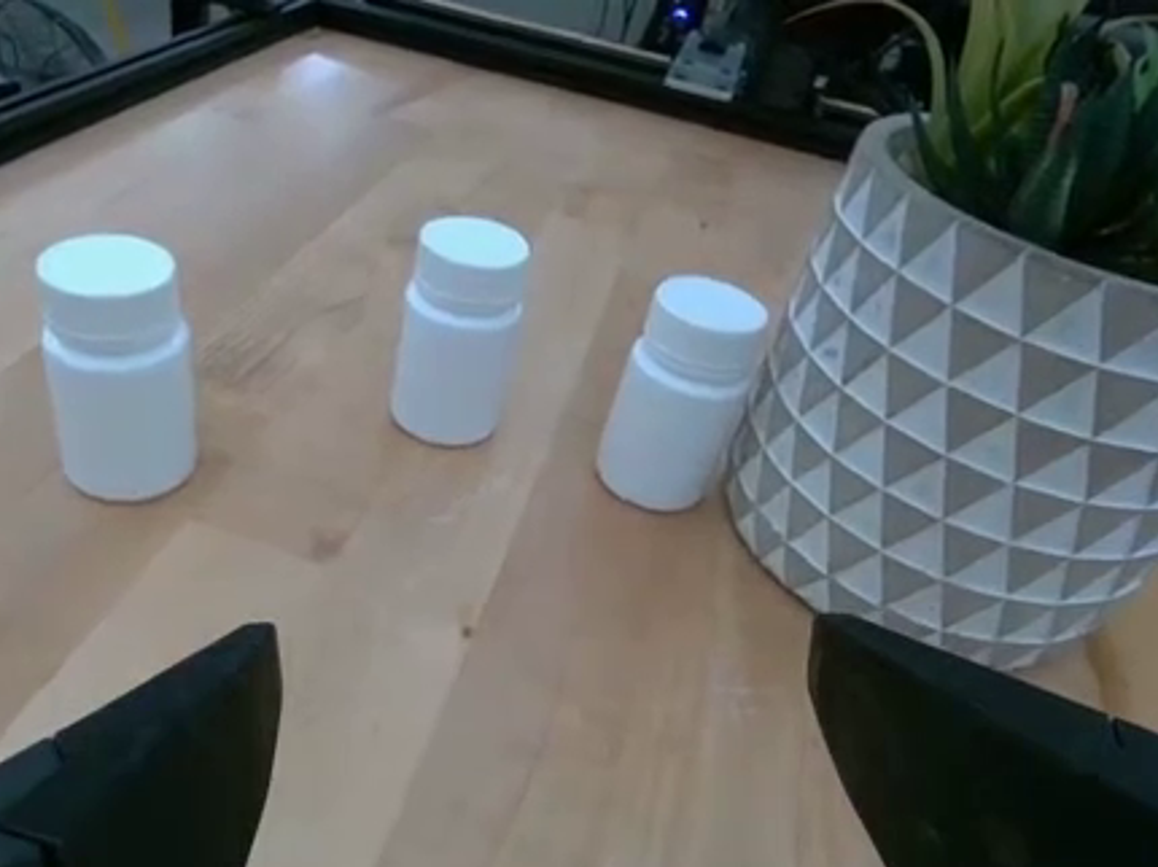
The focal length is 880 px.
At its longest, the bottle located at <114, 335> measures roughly 7.6cm.
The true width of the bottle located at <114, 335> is 3.9cm.
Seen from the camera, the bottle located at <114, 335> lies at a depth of 23.0cm.
